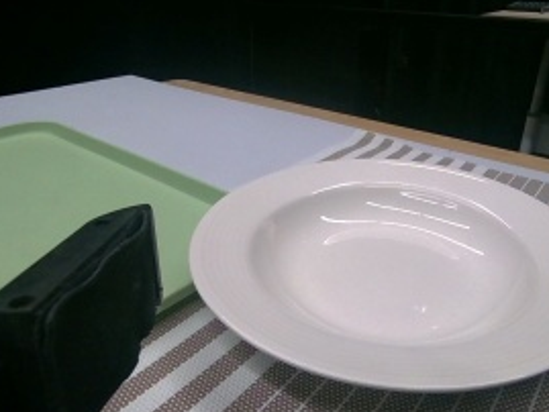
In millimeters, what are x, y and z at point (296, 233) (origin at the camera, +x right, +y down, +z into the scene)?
(15, 18, 286)

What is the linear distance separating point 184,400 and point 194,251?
71mm

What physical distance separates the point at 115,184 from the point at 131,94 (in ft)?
1.12

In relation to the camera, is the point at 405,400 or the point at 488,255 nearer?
the point at 405,400

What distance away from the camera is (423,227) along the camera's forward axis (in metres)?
0.28

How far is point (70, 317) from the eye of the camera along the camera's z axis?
0.214ft

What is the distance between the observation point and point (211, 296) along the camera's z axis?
201mm

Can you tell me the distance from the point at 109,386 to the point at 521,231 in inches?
9.55

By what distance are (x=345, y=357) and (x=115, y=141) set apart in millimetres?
402

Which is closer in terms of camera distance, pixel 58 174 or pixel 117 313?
pixel 117 313

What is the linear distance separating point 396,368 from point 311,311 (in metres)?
0.07

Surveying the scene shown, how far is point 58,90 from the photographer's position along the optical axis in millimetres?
718

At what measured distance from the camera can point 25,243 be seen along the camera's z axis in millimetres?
307

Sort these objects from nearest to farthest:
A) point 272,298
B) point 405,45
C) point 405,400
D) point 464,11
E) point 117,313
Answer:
point 117,313
point 405,400
point 272,298
point 464,11
point 405,45

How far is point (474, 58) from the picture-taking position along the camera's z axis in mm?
1633

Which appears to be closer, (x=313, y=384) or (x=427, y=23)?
(x=313, y=384)

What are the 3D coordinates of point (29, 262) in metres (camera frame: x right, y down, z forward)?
(-0.149, 0.034, 0.287)

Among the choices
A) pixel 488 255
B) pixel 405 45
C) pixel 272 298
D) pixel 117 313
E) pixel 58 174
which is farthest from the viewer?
pixel 405 45

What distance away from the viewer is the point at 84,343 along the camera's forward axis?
2.70 inches

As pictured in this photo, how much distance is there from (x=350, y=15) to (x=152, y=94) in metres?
0.89

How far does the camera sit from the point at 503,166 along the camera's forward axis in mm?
412

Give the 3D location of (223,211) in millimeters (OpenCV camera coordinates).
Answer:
(-30, 3, 273)

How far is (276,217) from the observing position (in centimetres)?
28.3
